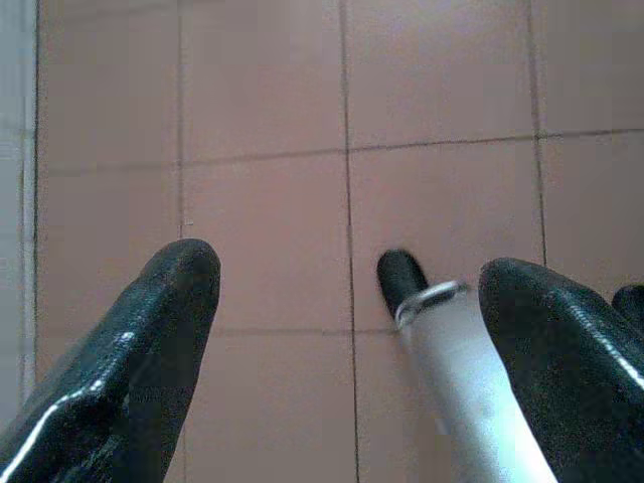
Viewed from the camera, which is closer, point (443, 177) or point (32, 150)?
point (443, 177)

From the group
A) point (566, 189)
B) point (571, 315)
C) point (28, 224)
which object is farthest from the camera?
point (28, 224)

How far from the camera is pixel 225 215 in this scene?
27.29 inches

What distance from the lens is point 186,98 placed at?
28.12 inches

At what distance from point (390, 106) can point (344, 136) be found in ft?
0.286

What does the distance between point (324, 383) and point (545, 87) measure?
57.4 cm

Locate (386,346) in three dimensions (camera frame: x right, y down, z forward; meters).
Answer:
(0.095, 0.167, 0.645)

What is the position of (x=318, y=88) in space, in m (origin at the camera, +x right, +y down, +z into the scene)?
(-0.014, -0.251, 0.672)

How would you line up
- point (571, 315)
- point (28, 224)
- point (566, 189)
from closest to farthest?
point (571, 315) < point (566, 189) < point (28, 224)

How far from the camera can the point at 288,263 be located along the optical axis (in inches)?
26.57

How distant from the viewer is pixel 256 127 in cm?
69.1

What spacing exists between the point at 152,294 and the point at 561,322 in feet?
0.234

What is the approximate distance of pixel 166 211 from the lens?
0.713 metres

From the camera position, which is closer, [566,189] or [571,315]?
[571,315]

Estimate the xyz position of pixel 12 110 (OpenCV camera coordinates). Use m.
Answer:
(-0.559, -0.233, 0.723)

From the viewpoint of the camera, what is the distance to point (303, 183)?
2.211 feet

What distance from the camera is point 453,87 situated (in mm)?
639

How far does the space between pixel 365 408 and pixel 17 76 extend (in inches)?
33.10

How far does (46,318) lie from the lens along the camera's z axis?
747mm

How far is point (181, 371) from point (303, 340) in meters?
0.606

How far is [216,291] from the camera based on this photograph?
102 millimetres

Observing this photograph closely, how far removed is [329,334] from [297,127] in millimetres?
344
